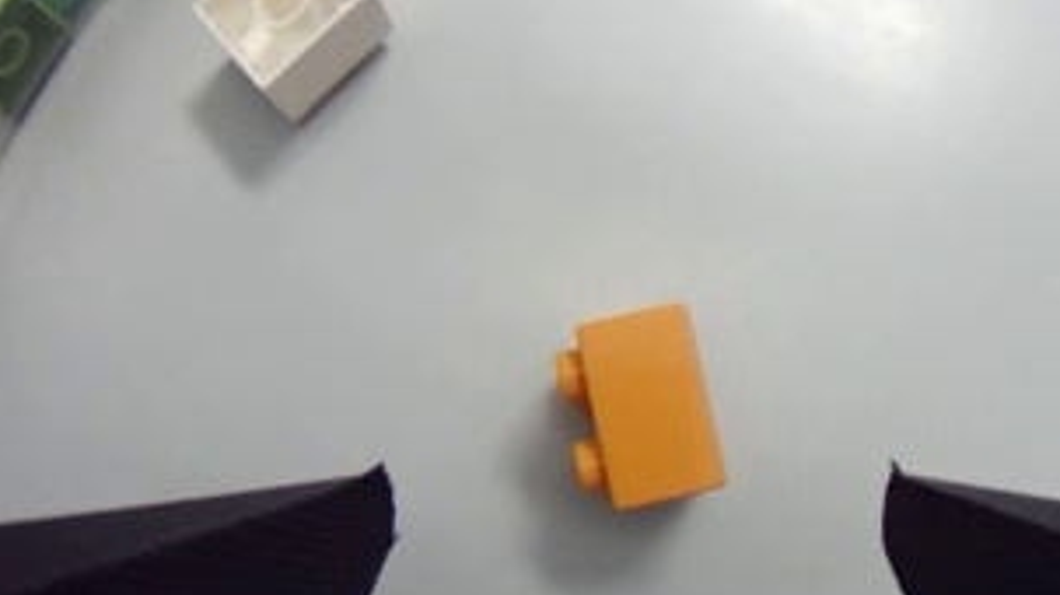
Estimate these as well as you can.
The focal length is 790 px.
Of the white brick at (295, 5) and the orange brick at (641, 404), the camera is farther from the white brick.
